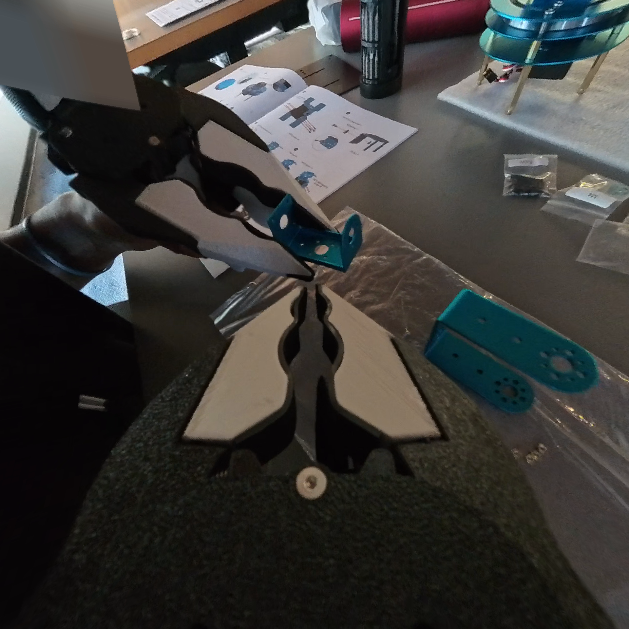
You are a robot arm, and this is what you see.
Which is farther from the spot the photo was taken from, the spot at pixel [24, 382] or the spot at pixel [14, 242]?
The spot at pixel [14, 242]
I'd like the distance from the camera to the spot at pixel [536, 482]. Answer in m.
~0.143 m
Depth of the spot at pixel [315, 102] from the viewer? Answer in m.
~0.372 m
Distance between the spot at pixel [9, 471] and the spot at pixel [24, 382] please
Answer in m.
~0.047 m
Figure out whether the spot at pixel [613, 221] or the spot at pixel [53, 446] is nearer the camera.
The spot at pixel [53, 446]
